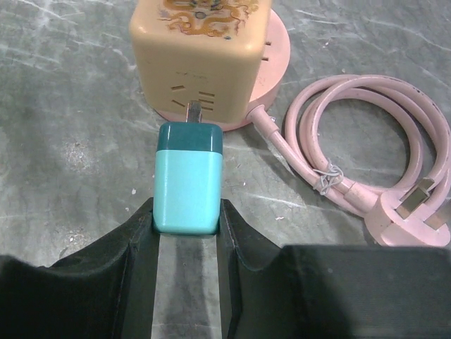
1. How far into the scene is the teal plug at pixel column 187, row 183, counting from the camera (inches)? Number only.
4.6
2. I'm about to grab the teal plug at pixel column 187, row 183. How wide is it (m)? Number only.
0.026
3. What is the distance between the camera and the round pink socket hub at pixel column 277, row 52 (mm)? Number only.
193
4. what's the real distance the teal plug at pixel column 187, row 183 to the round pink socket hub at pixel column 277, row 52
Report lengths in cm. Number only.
12.1
